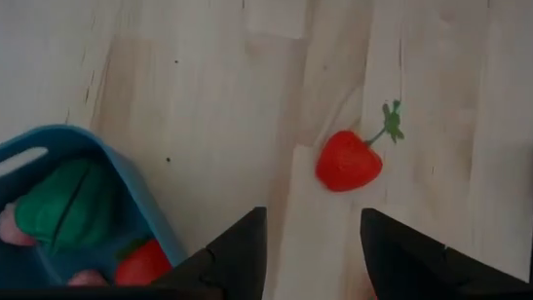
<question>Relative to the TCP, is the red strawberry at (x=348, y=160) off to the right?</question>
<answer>Yes.</answer>
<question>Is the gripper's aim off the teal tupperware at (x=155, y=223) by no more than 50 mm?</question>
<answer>No.</answer>
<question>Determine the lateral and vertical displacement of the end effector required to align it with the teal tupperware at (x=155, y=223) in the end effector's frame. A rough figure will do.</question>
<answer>81 mm left and 30 mm down.</answer>
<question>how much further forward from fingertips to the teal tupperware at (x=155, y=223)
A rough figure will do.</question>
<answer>Approximately 53 mm.</answer>
